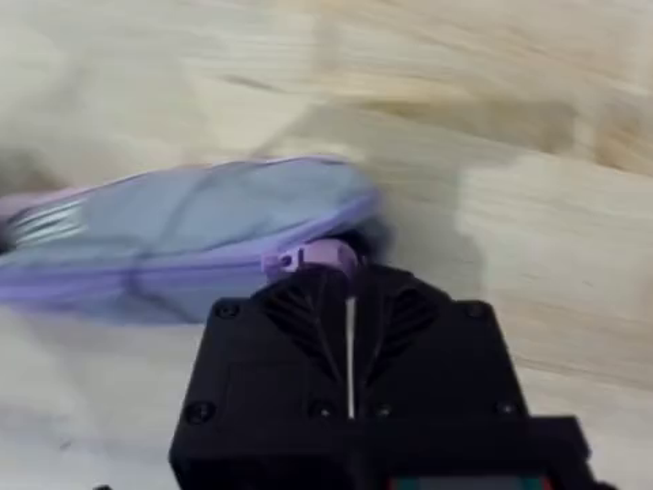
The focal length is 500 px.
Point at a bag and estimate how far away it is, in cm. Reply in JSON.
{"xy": [172, 238], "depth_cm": 23.0}
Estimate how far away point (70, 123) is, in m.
0.289
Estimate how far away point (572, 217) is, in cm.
31.7
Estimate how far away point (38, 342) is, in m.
0.307
